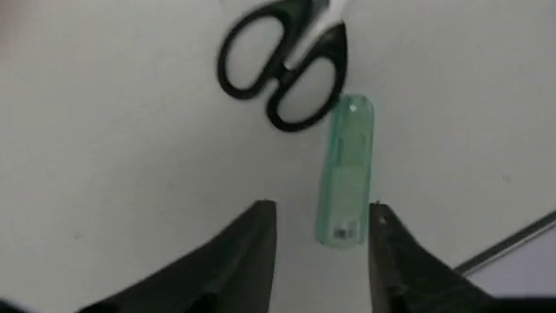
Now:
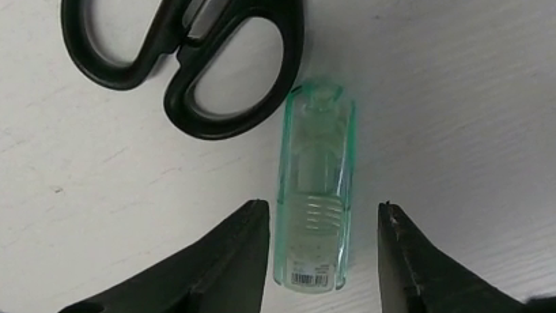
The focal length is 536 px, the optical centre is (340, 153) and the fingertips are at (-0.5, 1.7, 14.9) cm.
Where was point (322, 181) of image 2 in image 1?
[352, 161]
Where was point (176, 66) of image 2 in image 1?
[275, 87]
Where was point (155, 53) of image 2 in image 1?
[265, 80]
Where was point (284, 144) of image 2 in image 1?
[329, 139]
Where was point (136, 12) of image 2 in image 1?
[257, 57]
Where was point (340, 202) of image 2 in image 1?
[363, 173]
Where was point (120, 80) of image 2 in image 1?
[243, 95]
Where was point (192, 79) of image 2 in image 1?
[281, 97]
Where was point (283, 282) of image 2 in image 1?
[325, 239]
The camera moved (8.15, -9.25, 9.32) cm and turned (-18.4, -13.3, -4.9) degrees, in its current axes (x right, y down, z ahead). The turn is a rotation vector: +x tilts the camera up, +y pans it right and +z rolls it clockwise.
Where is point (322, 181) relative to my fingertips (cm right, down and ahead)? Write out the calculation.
Same point in image 1: (352, 161)
Lens distortion: small
Corrected for the turn = (352, 161) rotated by (18.4, 13.3, 4.9) degrees = (491, -13)
Disparity in y = -13 - 181 = -194 px
Pixels from centre = -13 - 153 = -166 px
Depth = (focal length * move down - pixels from centre * move ahead) / disparity = (536 * (-9.25) - (-166) * 9.32) / (-194) = (-4958 - (-1547.12)) / (-194) = -3410.88 / (-194) = 17.6 cm
Right of the camera = (x - centre x) * depth / focal length = (322 - 340) * 17.6 / 536 = -0.6 cm
Down from the camera = (y - centre y) * depth / focal length = (181 - 153) * 17.6 / 536 = 0.9 cm
Offset = (right, down, depth) - fingertips = (-0.6, 0.9, 17.6) - (-0.5, 1.7, 14.9) = (-0.1, -0.8, 2.7) cm
Between the fingers? no
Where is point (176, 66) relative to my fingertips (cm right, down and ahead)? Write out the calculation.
Same point in image 1: (275, 87)
Lens distortion: small
Corrected for the turn = (275, 87) rotated by (18.4, 13.3, 4.9) degrees = (415, -103)
Disparity in x = 415 - 176 = 239 px
Pixels from centre = 415 - 340 = 75 px
Depth = (focal length * move right - pixels from centre * move ahead) / disparity = (536 * 8.15 - 75 * 9.32) / 239 = (4368.4 - 699) / 239 = 3669.4 / 239 = 15.4 cm
Right of the camera = (x - centre x) * depth / focal length = (176 - 340) * 15.4 / 536 = -4.7 cm
Down from the camera = (y - centre y) * depth / focal length = (66 - 153) * 15.4 / 536 = -2.5 cm
Offset = (right, down, depth) - fingertips = (-4.7, -2.5, 15.4) - (-0.5, 1.7, 14.9) = (-4.2, -4.2, 0.5) cm
Between the fingers? no
